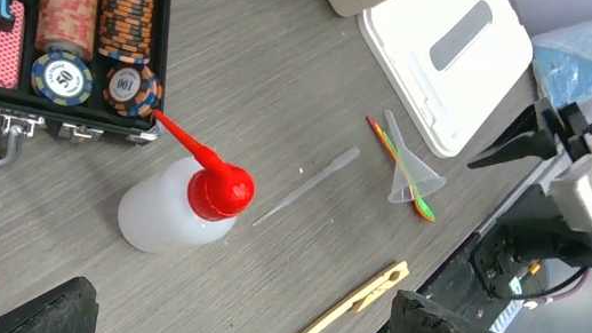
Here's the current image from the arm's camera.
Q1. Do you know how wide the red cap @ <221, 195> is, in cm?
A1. around 2.6 cm

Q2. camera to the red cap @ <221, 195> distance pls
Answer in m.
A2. around 0.284 m

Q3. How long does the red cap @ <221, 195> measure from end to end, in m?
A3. around 0.041 m

